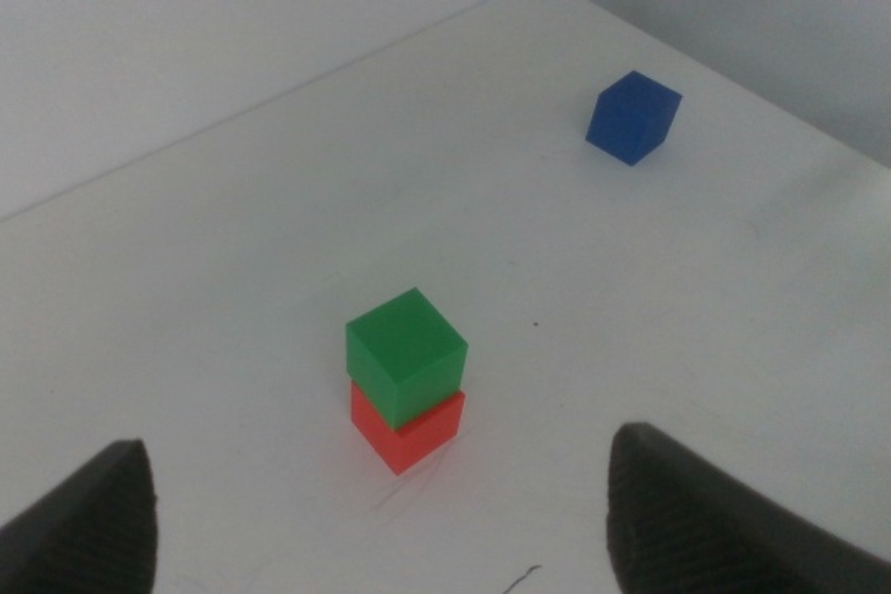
[request] Is the small matte green cube at column 408, row 350 on the gripper's right or left side?
[reply] right
[request] The small matte bright-red cube at column 408, row 431, left of the hand or right of it?
[reply] right
[request] how far ahead of the gripper tips is the small matte green cube at column 408, row 350 along its axis
Measure in cm.
[reply] 26.5 cm
